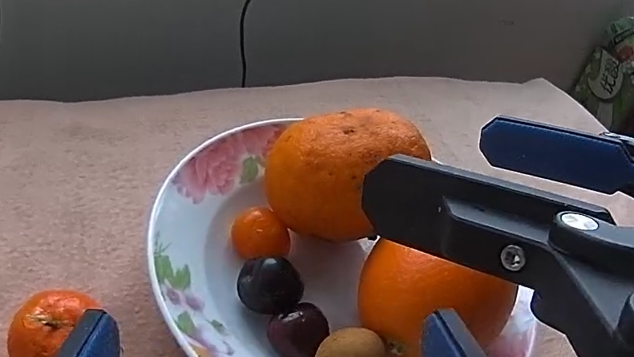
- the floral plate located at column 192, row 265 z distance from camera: 196 mm
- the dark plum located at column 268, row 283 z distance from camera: 192 mm
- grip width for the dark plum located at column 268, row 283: 27 mm
